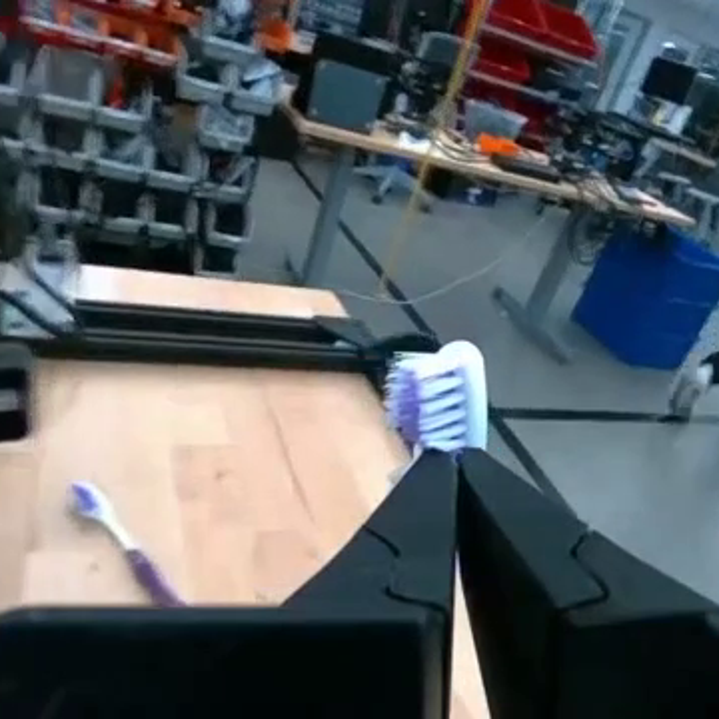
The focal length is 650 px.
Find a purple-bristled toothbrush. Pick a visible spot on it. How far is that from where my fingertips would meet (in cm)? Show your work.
Where the fingertips would meet: at (451, 473), depth ~ 10.9 cm
Purple-bristled toothbrush: at (436, 396), depth ~ 11.5 cm
Ahead = object depth - fingertip depth = 11.5 - 10.9 = 0.6 cm
Right of the fingertips ~ -0.2 cm
Down from the fingertips ~ -1.3 cm
Total distance = sqrt(ahead**2 + right**2 + down**2) = sqrt(0.6**2 + (-0.2)**2 + (-1.3)**2) = 1.4 cm
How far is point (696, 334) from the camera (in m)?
3.20
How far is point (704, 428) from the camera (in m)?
2.79
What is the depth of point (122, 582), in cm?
38.4
